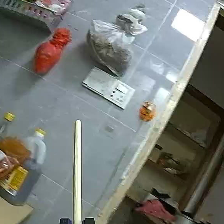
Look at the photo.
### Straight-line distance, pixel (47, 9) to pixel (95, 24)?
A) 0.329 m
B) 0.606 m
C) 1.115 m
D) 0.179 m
D

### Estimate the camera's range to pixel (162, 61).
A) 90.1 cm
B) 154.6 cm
A

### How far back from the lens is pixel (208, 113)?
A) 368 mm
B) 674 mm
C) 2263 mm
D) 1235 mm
C

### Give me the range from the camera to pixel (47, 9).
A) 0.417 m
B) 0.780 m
B

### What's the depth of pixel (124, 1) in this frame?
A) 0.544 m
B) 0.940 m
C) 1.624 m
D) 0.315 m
B

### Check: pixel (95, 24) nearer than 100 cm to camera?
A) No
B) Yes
B

